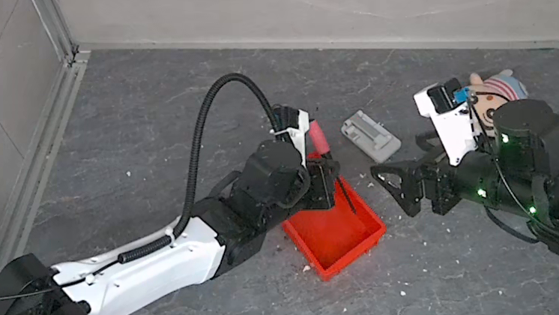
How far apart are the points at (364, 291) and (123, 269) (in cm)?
49.3
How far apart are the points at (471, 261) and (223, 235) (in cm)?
50.4
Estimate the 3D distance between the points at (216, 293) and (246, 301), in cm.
4.9
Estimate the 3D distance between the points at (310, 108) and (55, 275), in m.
0.708
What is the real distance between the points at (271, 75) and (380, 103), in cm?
24.3
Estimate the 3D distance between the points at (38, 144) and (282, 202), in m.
0.679
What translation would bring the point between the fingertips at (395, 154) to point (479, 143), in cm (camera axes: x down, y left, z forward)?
-1.9, -9.3, -5.1
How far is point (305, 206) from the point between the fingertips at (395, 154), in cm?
14.5
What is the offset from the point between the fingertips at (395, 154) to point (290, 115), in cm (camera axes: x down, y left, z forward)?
-5.0, 13.8, 3.8
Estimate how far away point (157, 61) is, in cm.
121.3
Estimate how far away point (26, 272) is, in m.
0.459
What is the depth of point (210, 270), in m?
0.593
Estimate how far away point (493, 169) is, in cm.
59.4
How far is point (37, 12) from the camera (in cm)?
115.2
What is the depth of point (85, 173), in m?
1.027
